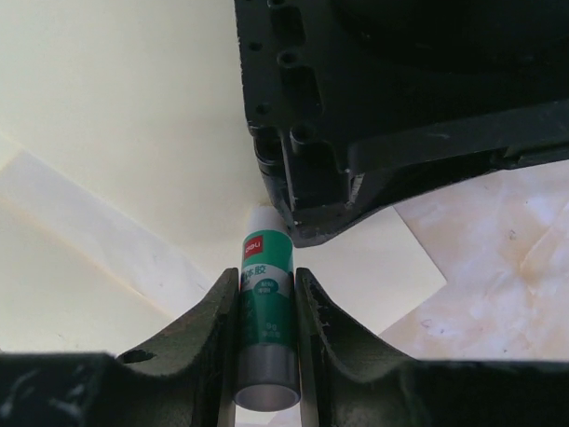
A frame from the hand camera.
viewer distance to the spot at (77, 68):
5.3 inches.
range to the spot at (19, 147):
5.6 inches.
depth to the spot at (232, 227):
6.8 inches.
